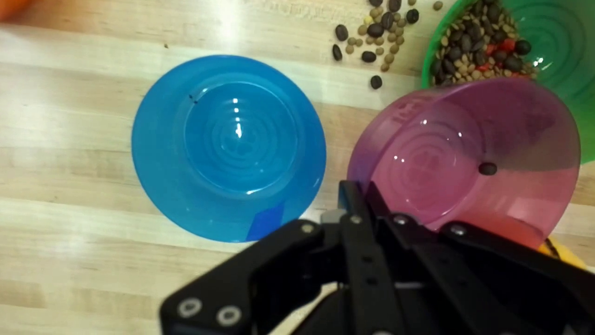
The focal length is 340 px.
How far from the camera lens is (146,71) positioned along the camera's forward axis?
9.46 inches

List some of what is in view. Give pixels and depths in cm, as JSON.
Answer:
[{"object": "purple bowl", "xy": [436, 153], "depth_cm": 19.7}, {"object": "green bowl", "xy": [558, 42], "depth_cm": 22.0}]

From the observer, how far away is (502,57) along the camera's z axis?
21.8 cm

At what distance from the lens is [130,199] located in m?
0.27

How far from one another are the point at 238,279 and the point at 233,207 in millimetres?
173

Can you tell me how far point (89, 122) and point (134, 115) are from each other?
0.04 meters

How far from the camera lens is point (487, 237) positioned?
0.380 ft

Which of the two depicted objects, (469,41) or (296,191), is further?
(296,191)

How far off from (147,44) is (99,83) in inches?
1.80

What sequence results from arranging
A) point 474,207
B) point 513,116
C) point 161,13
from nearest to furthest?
point 513,116 → point 474,207 → point 161,13

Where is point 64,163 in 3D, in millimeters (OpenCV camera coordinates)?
(-179, -3, 261)

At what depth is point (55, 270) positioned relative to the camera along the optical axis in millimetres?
289

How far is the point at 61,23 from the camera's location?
0.23 meters

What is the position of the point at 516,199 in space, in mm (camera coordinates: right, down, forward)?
(121, 18, 189)

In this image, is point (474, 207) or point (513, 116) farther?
point (474, 207)

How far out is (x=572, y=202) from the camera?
0.27 meters

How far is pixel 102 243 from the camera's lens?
11.07 inches

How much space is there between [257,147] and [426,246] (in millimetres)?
170
